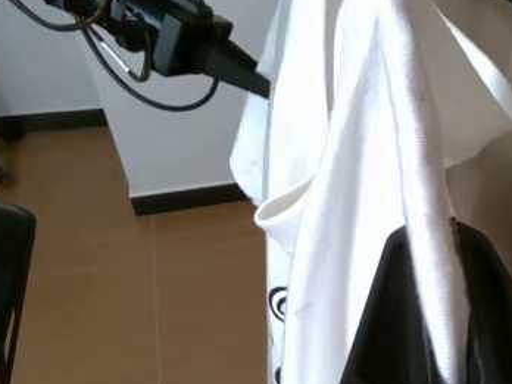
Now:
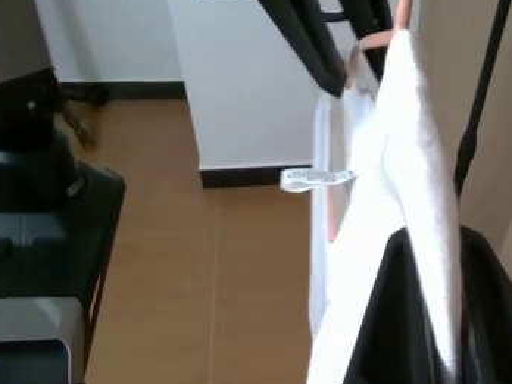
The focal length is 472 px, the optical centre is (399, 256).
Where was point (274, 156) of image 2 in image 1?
[201, 178]
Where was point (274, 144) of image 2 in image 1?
[199, 166]
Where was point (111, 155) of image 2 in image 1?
[30, 190]
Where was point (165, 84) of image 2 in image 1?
[83, 113]
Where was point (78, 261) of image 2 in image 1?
out of view
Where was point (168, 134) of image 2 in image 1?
[93, 164]
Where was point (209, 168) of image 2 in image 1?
[140, 195]
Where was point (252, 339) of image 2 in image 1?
[200, 363]
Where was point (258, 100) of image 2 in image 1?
[183, 122]
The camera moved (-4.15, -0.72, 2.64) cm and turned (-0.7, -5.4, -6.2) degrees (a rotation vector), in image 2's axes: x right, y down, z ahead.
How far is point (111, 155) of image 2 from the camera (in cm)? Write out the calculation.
In image 1: (30, 190)
Lens distortion: too large to triangulate
Estimated depth ≈ 191.1 cm
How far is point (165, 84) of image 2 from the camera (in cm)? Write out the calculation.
In image 1: (83, 113)
Lens distortion: small
With the camera's turn undone = (83, 113) rotated by (0.7, 5.4, 6.2) degrees = (159, 85)
Shift in x = 159 - 165 = -6 px, too small to triangulate
Estimated depth ≈ 213.9 cm
